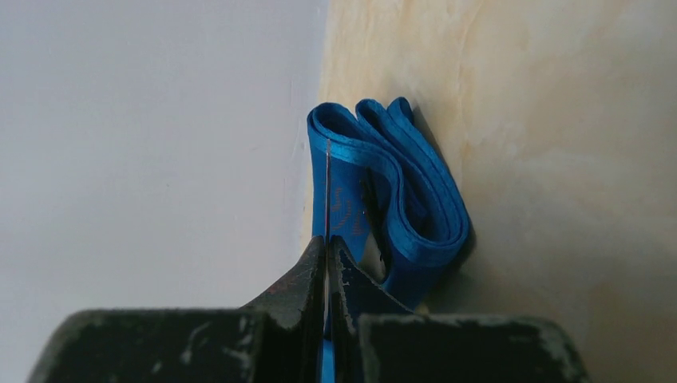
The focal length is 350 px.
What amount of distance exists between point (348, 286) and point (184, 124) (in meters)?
0.329

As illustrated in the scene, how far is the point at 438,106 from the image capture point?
0.377ft

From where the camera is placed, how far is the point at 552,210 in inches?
2.76

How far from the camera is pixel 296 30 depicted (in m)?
0.315

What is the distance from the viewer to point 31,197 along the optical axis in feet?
1.255

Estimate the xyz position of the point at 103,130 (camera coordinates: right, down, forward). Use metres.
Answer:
(-0.239, -0.064, 0.347)

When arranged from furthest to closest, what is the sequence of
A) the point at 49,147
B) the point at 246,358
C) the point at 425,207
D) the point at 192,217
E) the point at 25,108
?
the point at 192,217 → the point at 49,147 → the point at 25,108 → the point at 425,207 → the point at 246,358

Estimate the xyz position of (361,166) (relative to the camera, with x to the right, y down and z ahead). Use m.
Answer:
(0.008, -0.010, 0.127)

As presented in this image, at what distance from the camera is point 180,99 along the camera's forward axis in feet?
1.115

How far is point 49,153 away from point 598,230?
17.88 inches

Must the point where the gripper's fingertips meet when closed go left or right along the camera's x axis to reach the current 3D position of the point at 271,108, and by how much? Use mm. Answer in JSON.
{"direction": "left", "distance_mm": 66}

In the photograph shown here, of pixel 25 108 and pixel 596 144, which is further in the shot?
pixel 25 108

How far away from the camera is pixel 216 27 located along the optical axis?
302 millimetres

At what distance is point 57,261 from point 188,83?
0.326 metres

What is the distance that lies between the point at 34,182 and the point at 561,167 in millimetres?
483

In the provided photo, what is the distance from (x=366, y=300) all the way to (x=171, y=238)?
1.478 feet

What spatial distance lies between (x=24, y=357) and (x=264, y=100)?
56.5cm

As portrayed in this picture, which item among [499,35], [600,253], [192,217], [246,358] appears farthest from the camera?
[192,217]

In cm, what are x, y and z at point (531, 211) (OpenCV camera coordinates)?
(4.2, 0.4, 7.6)

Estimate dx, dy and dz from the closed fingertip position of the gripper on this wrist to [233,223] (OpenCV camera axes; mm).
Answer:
(-138, 20, 317)

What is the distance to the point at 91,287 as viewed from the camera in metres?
0.501

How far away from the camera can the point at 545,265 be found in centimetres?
7.2

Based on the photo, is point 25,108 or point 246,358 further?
point 25,108

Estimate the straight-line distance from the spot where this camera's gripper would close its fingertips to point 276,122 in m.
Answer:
0.254

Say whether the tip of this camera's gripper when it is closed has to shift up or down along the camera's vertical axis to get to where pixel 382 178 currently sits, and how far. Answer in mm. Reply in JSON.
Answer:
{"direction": "up", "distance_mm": 26}

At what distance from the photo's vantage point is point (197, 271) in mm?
519

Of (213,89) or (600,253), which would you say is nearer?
(600,253)
